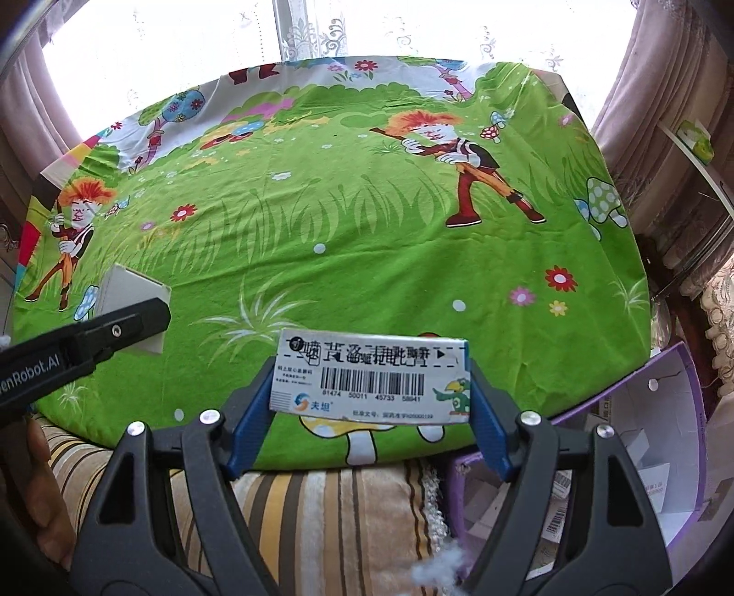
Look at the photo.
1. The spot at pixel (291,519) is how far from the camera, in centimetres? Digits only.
10.6
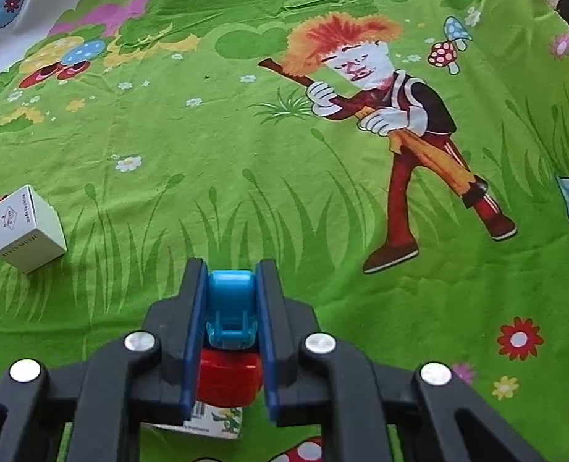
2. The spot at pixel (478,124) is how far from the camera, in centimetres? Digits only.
27.3
